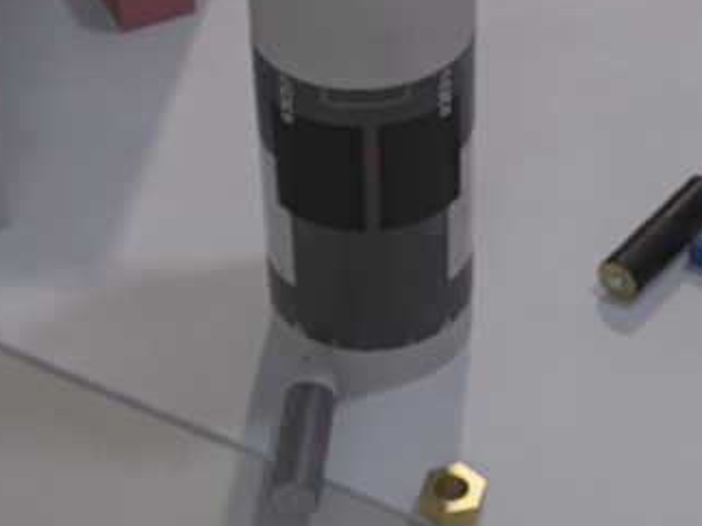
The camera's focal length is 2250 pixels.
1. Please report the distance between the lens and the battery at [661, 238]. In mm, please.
Roughly 682 millimeters from the viewpoint.
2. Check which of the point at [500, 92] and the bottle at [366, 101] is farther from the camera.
I think the point at [500, 92].
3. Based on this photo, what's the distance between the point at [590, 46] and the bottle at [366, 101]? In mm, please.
About 208 millimeters, straight-line.
